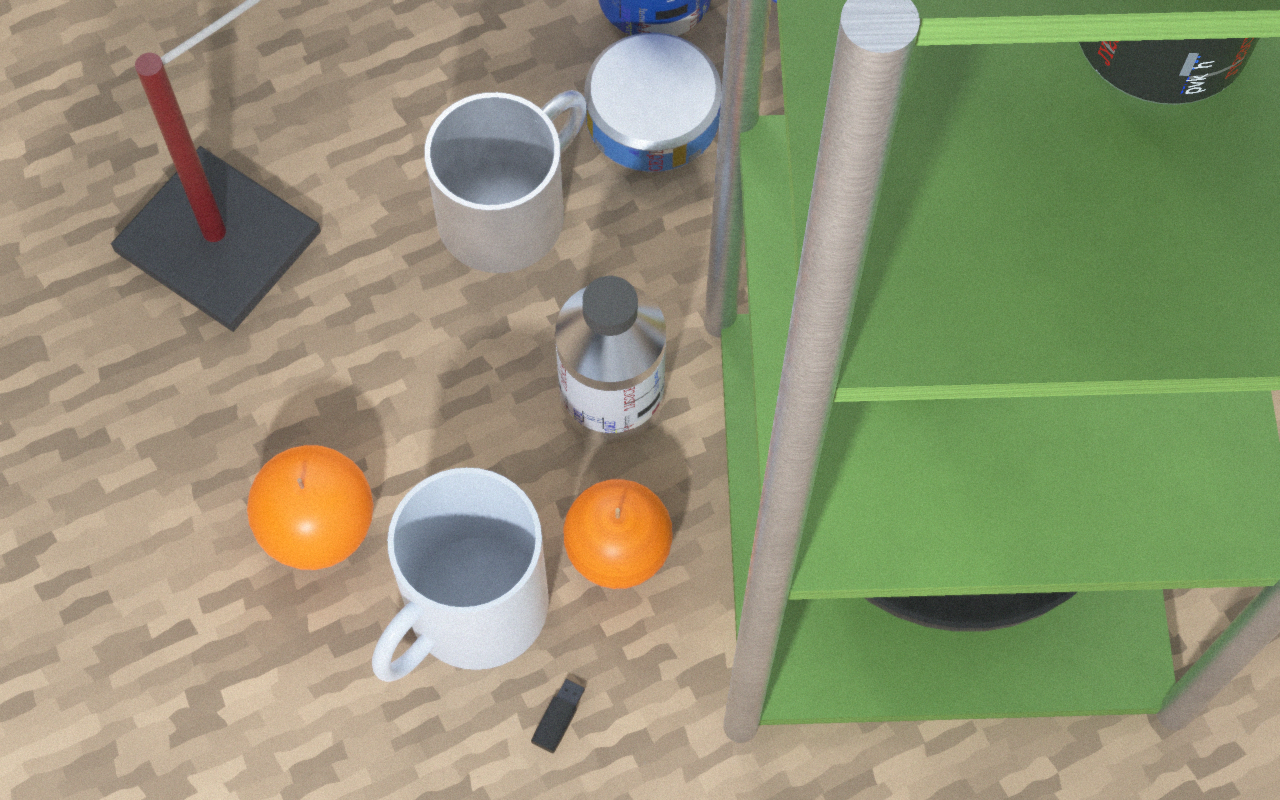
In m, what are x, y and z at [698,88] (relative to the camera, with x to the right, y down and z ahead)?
(0.036, -0.192, 1.262)

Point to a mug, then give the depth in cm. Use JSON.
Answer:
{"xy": [464, 564], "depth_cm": 117.0}

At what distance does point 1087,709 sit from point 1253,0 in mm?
685

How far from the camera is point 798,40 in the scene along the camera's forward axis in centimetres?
76.9

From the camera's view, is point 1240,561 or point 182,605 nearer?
point 1240,561

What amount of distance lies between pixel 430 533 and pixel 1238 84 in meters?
0.544

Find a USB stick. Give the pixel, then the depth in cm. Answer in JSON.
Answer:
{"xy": [558, 717], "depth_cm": 113.1}

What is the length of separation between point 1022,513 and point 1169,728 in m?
0.269

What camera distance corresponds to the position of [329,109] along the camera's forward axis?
1.295m

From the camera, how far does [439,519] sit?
1134 mm

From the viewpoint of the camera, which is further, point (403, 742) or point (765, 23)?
point (403, 742)

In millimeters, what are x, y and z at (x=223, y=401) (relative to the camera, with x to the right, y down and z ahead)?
(-247, 1, 1214)

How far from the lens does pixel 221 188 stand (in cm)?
125.5

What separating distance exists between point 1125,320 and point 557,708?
50.4 cm

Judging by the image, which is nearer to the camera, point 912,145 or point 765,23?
point 912,145

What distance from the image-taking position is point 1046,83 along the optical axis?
76.2cm

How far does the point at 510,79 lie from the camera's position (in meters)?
1.304

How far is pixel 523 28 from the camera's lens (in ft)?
4.330

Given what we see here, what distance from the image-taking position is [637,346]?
111.9 cm
